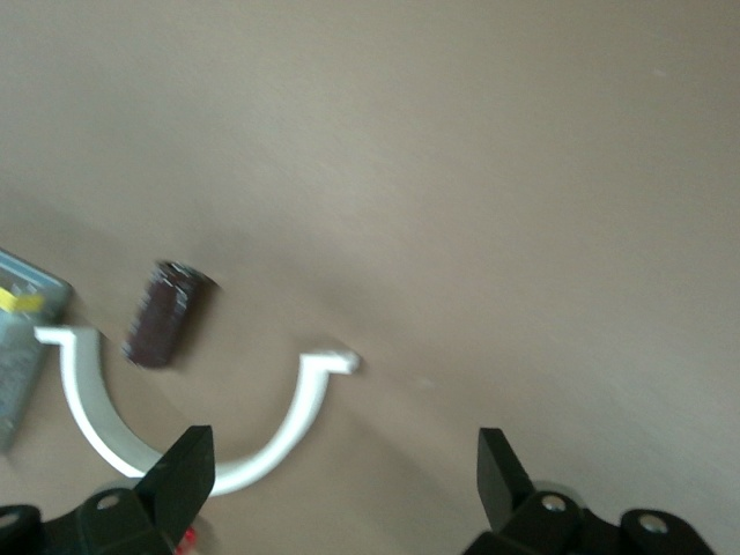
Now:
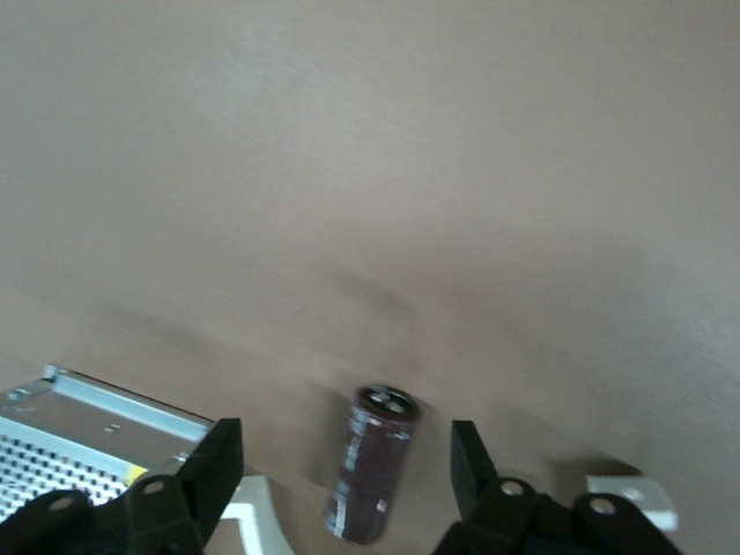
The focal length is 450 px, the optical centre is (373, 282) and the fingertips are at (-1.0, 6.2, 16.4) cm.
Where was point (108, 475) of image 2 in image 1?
out of view
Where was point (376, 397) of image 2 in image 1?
[177, 267]
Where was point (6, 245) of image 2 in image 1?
out of view
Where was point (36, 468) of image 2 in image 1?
out of view
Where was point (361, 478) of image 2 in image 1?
[150, 316]
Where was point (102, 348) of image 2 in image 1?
out of view
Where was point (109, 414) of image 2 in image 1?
out of view
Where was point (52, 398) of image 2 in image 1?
out of view
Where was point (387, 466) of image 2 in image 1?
[172, 311]
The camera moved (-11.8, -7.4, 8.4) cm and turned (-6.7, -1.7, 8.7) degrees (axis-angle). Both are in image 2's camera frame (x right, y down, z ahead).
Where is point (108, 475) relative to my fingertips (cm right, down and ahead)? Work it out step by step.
Same point in image 1: out of view, so can't triangulate
Depth ≈ 19.2 cm
Right of the camera ≈ -11.5 cm
Down from the camera ≈ 8.4 cm
From the fingertips = (right, down, depth) - fingertips = (-11.5, 8.4, 19.2) - (-1.0, 6.2, 16.4) = (-10.5, 2.2, 2.8) cm
Between the fingers? no
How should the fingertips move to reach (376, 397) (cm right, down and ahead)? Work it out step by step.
Same point in image 1: (177, 267)
Lens distortion: small
Without the rotation = (177, 267) rotated by (6.7, 1.7, -8.7) degrees = (187, 243)
Parallax in x = 187 - 376 = -189 px
Pixels from centre = 187 - 373 = -186 px
Depth = (focal length × move right - pixels from centre × move ahead) / parallax = (450 × (-11.8) - (-186) × 8.4) / (-189) = (-5310 - (-1562.4)) / (-189) = -3747.6 / (-189) = 19.8 cm
Right of the camera = (x - centre x) × depth / focal length = (376 - 373) × 19.8 / 450 = 0.1 cm
Down from the camera = (y - centre y) × depth / focal length = (397 - 282) × 19.8 / 450 = 5.1 cm
From the fingertips = (right, down, depth) - fingertips = (0.1, 5.1, 19.8) - (-1.0, 6.2, 16.4) = (1.1, -1.1, 3.4) cm
Between the fingers? no
